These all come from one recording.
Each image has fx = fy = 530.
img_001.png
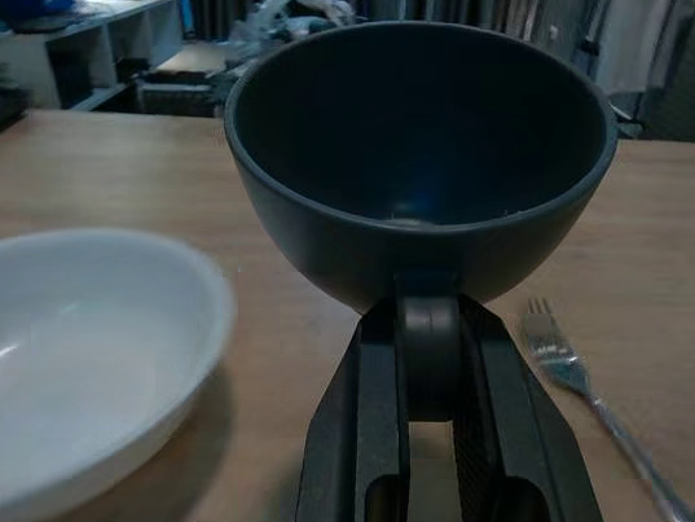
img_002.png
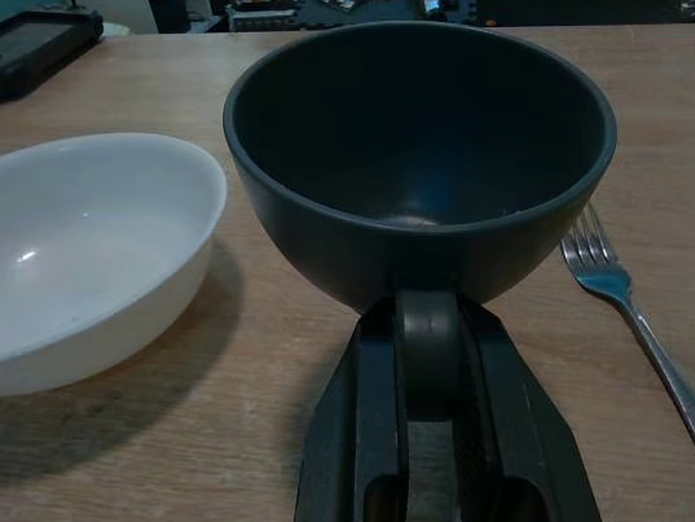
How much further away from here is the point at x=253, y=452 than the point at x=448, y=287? about 2.6 in
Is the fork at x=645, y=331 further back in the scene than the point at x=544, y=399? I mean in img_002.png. yes
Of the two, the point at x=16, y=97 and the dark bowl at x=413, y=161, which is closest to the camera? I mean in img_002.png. the dark bowl at x=413, y=161
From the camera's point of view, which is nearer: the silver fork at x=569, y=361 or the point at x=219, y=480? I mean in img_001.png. the point at x=219, y=480
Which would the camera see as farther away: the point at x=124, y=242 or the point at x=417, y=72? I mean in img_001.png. the point at x=124, y=242
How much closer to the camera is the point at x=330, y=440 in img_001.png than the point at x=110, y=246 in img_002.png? 6.8 in
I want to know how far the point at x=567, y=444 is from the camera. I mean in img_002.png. about 2.8 in
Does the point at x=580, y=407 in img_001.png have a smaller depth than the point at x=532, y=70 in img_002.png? no
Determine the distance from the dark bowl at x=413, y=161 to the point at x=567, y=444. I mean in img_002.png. about 4.3 in
